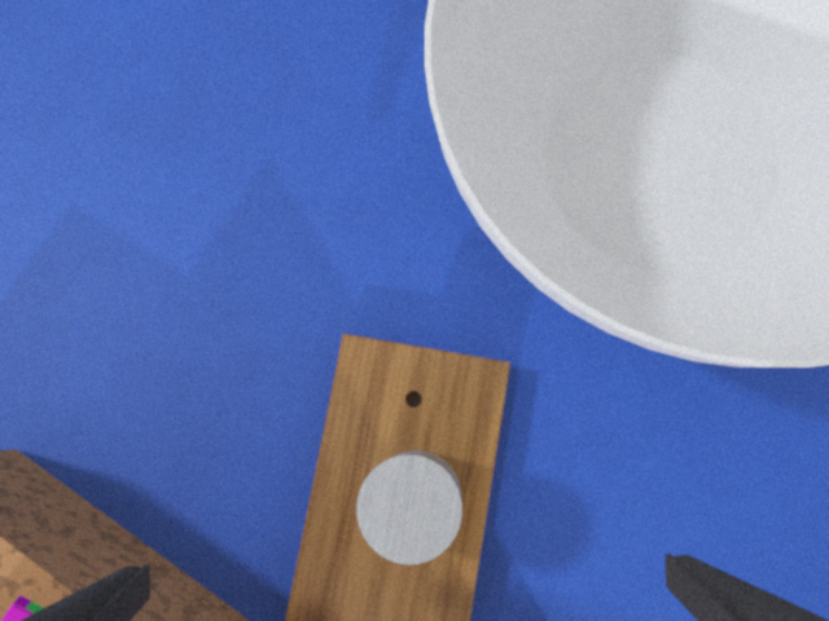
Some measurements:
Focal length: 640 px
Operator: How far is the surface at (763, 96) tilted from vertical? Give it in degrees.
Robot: 45 degrees
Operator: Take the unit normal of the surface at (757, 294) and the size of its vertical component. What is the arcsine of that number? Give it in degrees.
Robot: 39 degrees
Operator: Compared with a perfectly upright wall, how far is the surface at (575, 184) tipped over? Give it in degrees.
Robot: 90 degrees
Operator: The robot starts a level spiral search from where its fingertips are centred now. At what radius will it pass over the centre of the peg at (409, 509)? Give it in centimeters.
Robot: 0.9 centimetres
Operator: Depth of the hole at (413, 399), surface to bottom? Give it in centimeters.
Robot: 0.9 centimetres
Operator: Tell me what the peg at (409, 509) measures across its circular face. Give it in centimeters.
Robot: 2.5 centimetres
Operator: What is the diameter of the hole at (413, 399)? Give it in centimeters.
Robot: 0.5 centimetres
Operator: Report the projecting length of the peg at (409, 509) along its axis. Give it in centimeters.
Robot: 2.9 centimetres
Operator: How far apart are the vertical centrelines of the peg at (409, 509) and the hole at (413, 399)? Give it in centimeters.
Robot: 2.7 centimetres
